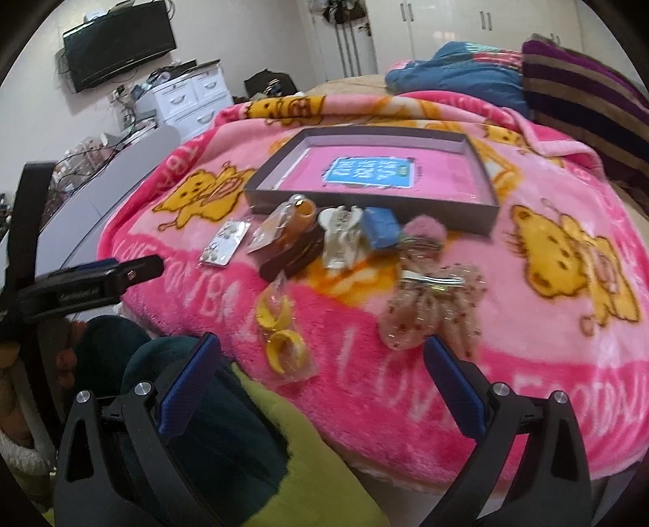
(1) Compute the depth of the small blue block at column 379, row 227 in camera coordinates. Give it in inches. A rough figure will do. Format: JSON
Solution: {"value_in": 9}
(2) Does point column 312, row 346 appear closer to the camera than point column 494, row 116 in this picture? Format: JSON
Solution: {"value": true}
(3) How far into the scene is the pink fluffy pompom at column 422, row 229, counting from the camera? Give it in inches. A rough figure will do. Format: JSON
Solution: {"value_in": 8}
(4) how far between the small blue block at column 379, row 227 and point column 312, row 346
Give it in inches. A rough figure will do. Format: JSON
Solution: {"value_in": 5}
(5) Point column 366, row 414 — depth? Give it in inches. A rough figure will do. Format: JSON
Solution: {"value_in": 6}
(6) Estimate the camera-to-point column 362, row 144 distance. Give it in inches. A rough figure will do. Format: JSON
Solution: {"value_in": 16}
